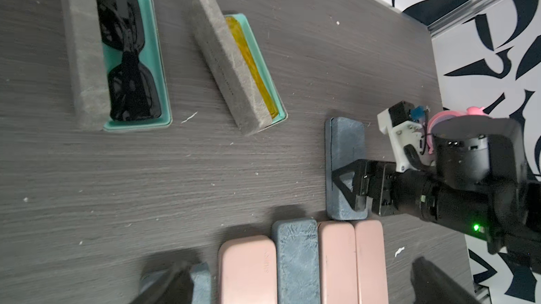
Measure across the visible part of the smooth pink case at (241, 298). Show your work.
Actual size ≈ 7.0 cm
Edge pixels: (219, 298), (277, 298)
Apparent size = 277 − 219 = 58 px
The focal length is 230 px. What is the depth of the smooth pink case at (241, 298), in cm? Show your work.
Distance from the camera = focal length × actual size / apparent size = 230 × 7.0 / 58 = 27.8 cm
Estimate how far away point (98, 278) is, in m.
0.229
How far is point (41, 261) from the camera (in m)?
0.211
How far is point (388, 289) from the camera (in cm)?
43.5
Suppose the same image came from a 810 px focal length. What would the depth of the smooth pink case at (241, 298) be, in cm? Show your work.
Distance from the camera = focal length × actual size / apparent size = 810 × 7.0 / 58 = 97.8 cm
